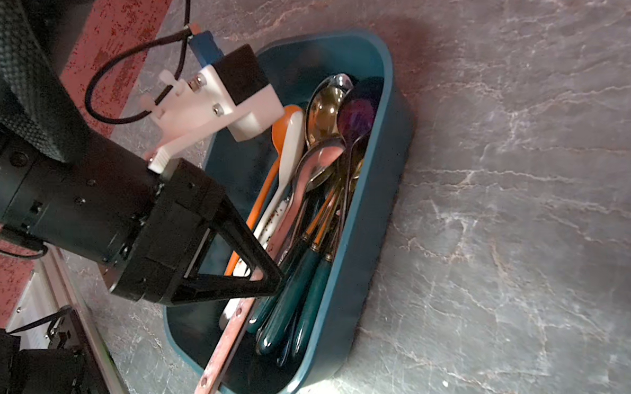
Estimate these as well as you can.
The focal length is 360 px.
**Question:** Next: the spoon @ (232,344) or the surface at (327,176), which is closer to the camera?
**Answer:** The spoon @ (232,344), by the look of it.

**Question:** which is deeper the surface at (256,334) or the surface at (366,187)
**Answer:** The surface at (256,334) is deeper.

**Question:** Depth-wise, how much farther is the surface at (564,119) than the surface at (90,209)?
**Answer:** by 0.049m

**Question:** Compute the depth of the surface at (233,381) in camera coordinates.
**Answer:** About 0.235m.

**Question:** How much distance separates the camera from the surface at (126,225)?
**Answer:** Maybe 0.174m.

